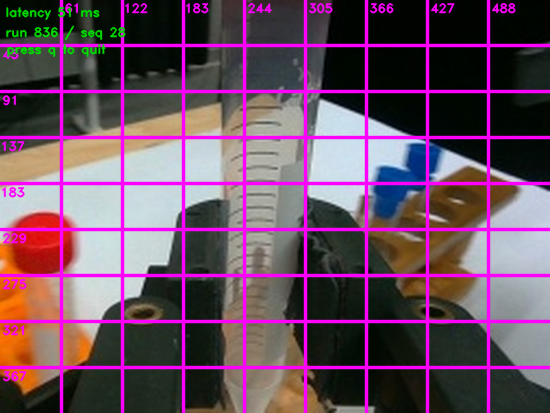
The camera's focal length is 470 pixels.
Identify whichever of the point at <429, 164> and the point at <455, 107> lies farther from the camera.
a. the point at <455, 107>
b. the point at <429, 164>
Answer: a
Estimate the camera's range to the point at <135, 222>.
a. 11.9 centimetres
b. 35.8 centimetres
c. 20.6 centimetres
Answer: b
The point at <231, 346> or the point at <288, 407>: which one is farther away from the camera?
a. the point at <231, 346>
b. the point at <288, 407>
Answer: b
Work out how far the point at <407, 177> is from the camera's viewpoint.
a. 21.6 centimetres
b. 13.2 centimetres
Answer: a
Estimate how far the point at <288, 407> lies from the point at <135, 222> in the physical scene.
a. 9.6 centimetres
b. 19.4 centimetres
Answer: b
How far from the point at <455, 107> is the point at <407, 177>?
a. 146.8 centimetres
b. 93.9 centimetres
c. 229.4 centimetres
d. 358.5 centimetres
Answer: b
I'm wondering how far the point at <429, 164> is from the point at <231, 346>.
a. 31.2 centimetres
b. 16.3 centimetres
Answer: b
